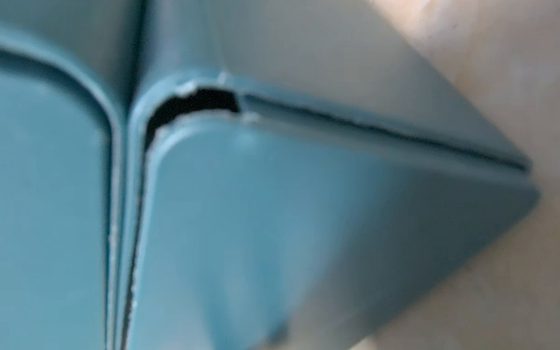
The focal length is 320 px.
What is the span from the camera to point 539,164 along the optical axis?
0.071 meters

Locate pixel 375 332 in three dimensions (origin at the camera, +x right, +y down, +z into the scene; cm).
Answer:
(3.1, 4.9, 10.2)

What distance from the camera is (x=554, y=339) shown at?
0.064 m

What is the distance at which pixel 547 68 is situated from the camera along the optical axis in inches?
2.87

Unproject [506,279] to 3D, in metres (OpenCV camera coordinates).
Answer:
(0.050, 0.022, 0.073)

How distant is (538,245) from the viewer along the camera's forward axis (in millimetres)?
69

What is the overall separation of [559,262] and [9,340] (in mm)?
117

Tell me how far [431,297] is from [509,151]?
0.136 ft

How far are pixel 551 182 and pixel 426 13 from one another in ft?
0.194

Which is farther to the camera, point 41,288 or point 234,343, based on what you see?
point 234,343

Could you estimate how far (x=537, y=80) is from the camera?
2.92 inches

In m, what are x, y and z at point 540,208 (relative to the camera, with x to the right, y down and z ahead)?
(0.054, 0.007, 0.070)

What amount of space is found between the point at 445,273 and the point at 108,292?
0.078m

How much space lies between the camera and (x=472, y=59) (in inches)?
3.46

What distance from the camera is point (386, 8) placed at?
120 mm

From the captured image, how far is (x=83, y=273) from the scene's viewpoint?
5.5 cm

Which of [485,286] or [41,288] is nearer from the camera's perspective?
[41,288]

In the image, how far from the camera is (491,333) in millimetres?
73

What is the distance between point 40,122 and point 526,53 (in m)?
0.095

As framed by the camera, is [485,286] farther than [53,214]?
Yes
